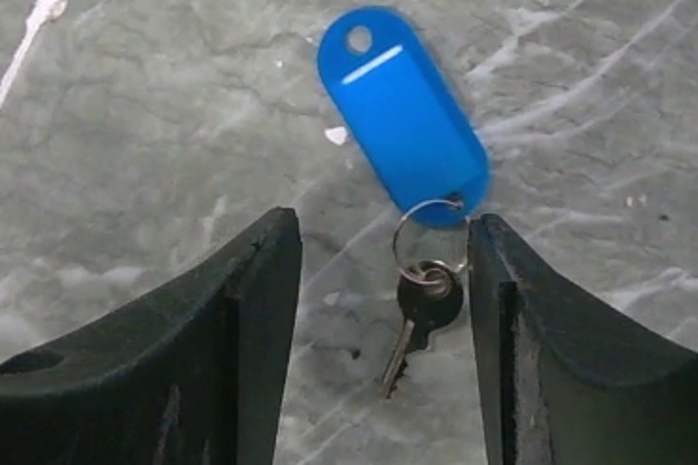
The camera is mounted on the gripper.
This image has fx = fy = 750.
1. What's the depth of the blue key tag in this frame?
Maybe 154 millimeters.
2. Where does the blue key tag sit laterally compared with the fingertips?
Approximately 3 millimeters to the left.
